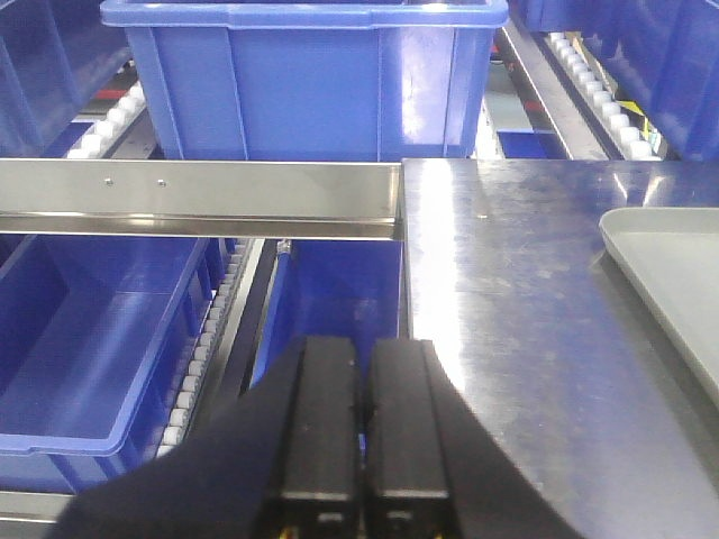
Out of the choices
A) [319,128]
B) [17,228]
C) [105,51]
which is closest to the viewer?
[319,128]

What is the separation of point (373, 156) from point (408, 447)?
0.494 m

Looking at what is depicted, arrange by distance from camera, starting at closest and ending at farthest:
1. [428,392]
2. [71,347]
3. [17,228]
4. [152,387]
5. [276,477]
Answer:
[276,477] < [428,392] < [17,228] < [152,387] < [71,347]

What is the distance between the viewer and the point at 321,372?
0.347 feet

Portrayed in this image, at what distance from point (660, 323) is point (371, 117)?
0.311m

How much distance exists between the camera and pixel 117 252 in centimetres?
112.7

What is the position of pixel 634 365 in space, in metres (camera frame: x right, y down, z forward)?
(0.148, 0.064, 0.294)

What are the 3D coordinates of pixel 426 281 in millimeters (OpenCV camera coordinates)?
(49, 25, 360)

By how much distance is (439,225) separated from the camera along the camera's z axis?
42.4 cm

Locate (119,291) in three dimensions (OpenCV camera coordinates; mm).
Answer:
(-486, 101, 1177)

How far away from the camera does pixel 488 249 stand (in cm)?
39.3

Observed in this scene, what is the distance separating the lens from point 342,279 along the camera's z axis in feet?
3.749

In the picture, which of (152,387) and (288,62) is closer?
(288,62)

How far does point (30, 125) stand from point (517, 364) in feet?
1.829

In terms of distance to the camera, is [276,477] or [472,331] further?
[472,331]

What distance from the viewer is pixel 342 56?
49.1 centimetres

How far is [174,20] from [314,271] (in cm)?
71.3

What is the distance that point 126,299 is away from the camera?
117.2 cm

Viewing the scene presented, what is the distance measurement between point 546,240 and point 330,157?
244mm

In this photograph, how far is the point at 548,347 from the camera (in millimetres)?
306

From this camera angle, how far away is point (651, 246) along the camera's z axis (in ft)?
1.263

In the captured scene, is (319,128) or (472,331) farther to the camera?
(319,128)

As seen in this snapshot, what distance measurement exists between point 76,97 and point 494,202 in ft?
1.775
